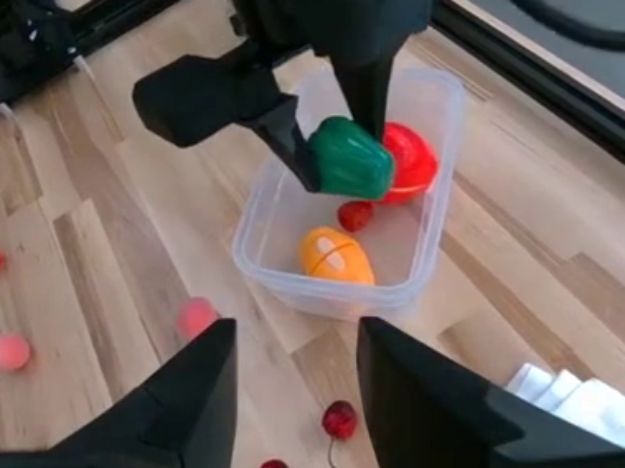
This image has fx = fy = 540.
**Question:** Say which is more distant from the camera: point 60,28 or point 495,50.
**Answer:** Point 60,28

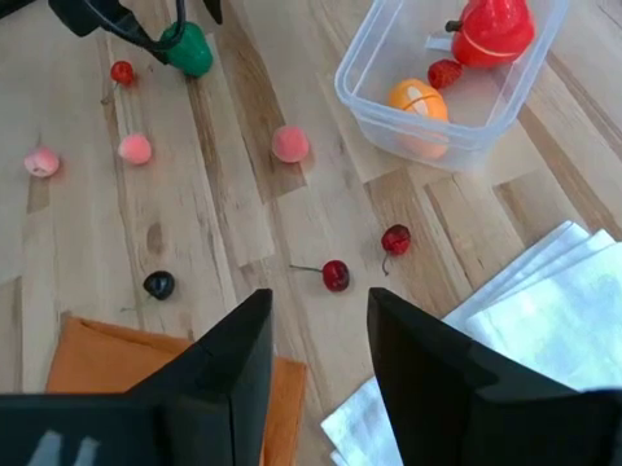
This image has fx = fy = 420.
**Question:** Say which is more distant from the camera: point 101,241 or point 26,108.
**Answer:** Point 26,108

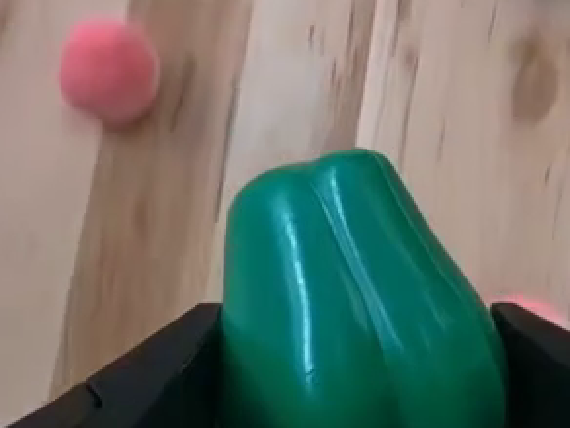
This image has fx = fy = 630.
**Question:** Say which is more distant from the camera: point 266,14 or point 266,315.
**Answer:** Point 266,14

